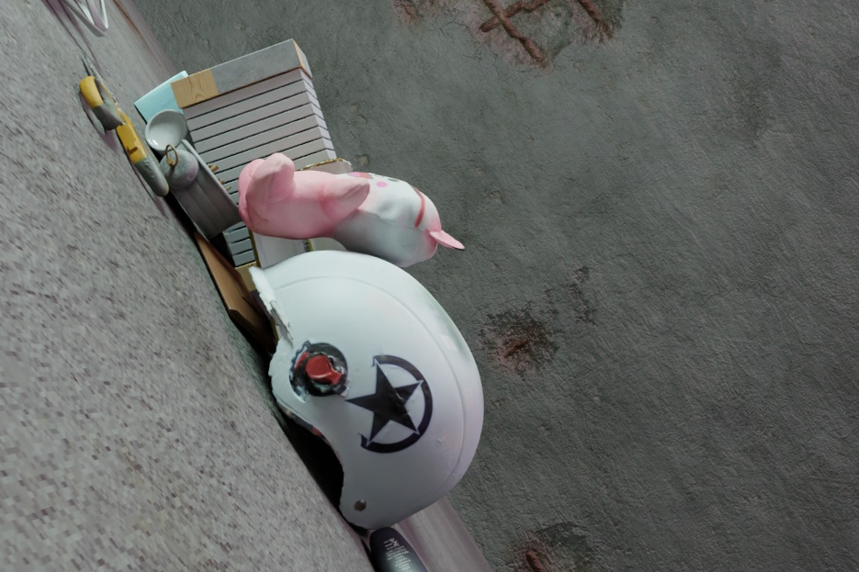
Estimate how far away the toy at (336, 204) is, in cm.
82.2
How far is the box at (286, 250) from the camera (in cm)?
90.5
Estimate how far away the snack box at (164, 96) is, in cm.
114.8
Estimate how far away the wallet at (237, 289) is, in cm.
82.4
